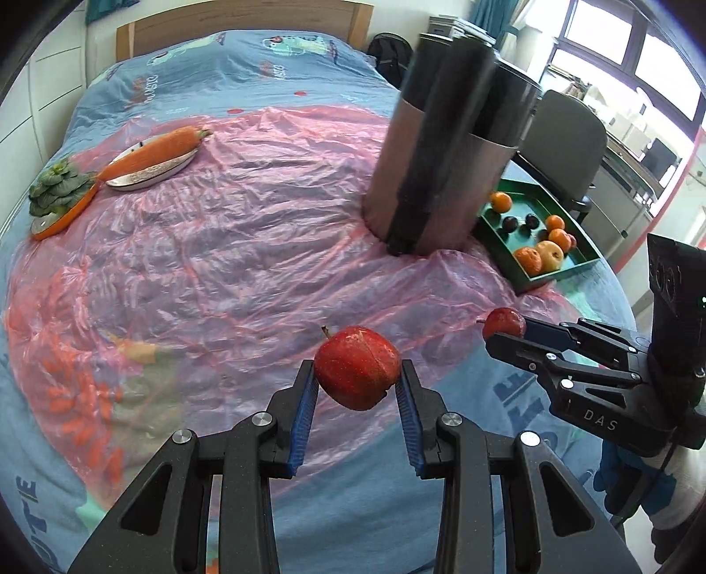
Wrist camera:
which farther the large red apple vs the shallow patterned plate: the shallow patterned plate
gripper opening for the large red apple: 1.4 inches
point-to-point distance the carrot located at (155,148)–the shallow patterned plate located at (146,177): 2.1 inches
